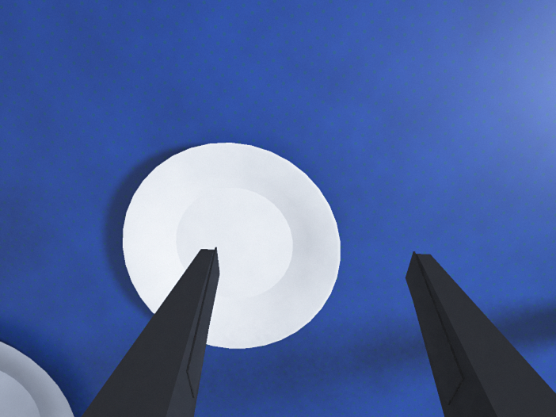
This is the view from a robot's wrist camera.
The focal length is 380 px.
Prompt: Tell me which of the spot at pixel x=539, y=36 and the spot at pixel x=74, y=158 sits nearer to the lens.
Response: The spot at pixel x=539, y=36.

Prompt: Distance of the spot at pixel x=181, y=189 from camera < 40 cm? (yes/no)
Response: Yes.

Prompt: The spot at pixel x=120, y=288 and the spot at pixel x=199, y=51: which one is nearer to the camera?
Response: The spot at pixel x=199, y=51.

Prompt: For this image, determine the depth of the plate seen at x=249, y=232.
Response: 34.4 cm.

Prompt: Distance between the spot at pixel x=74, y=158 and the plate seen at x=249, y=232 please
Response: 17.0 cm.

Prompt: How far back from the lens is the spot at pixel x=328, y=173?
Response: 33.0 cm.

Prompt: What's the depth of the spot at pixel x=489, y=99 in this frame?
Response: 30.6 cm.

Prompt: how far is it the spot at pixel x=120, y=288 to the spot at pixel x=539, y=36
Response: 42.2 cm.

